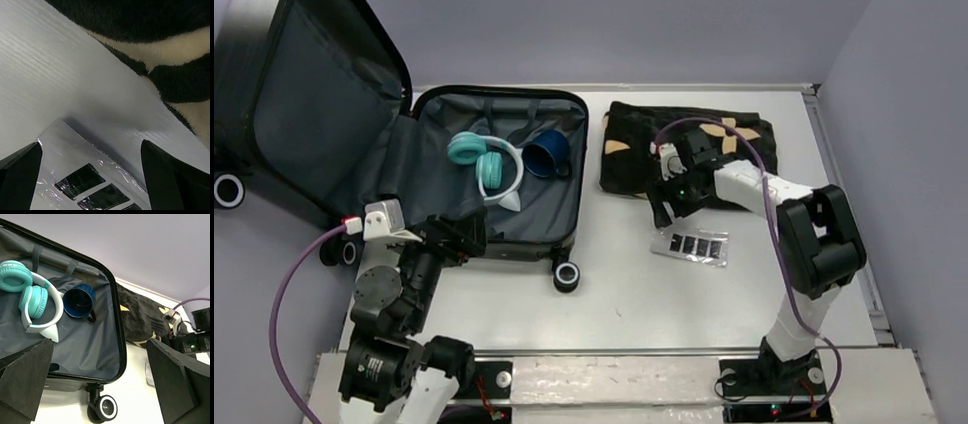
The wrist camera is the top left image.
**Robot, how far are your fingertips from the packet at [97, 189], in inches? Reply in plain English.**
The distance separating the packet at [97, 189] from the fingertips is 2.7 inches.

